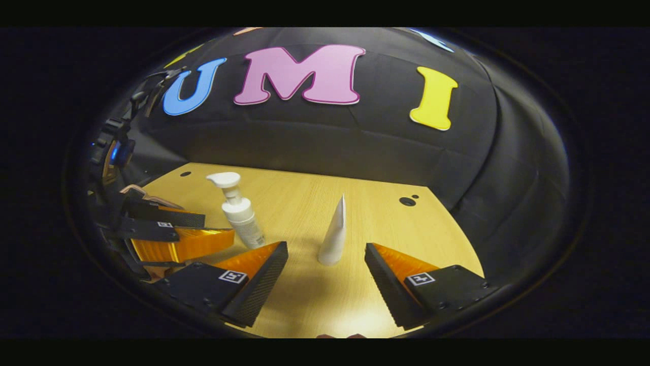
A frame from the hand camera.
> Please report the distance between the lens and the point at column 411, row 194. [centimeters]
The camera is 47.4 centimeters from the point at column 411, row 194.
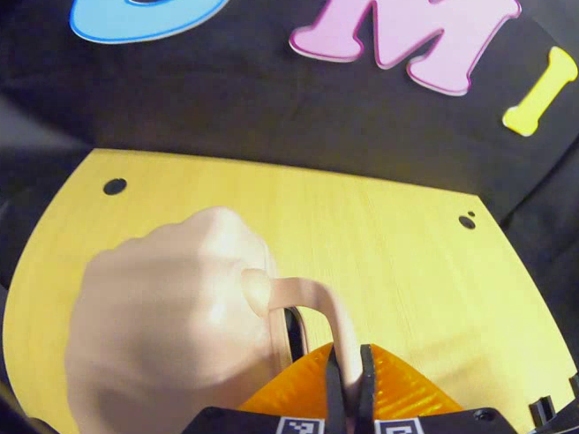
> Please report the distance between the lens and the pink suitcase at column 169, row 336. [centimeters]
The camera is 13.4 centimeters from the pink suitcase at column 169, row 336.
